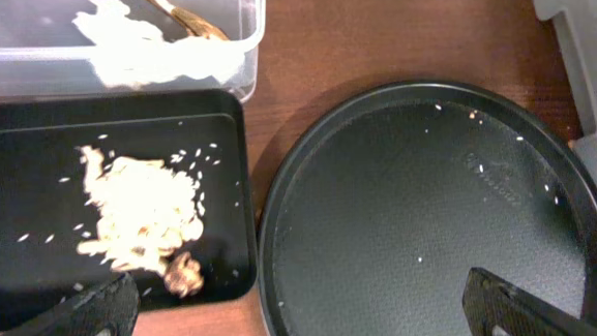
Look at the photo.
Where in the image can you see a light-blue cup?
No light-blue cup in this image

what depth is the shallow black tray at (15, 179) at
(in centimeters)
31.1 centimeters

